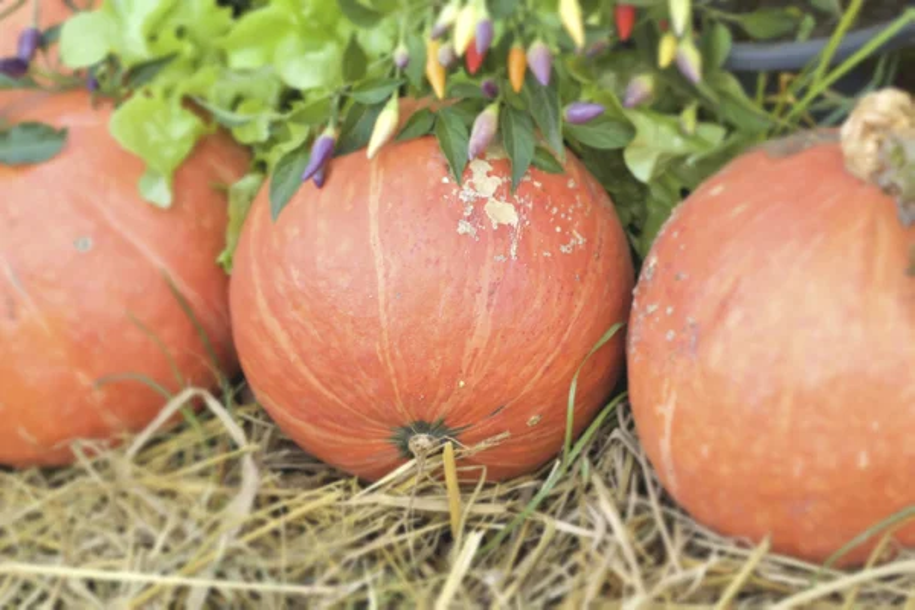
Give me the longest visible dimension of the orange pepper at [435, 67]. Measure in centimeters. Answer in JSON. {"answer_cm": 3.0}
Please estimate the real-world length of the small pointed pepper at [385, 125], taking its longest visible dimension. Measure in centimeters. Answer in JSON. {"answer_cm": 3.5}
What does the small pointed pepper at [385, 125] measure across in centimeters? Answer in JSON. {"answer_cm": 1.1}
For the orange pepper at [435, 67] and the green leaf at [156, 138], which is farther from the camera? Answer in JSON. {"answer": "green leaf"}
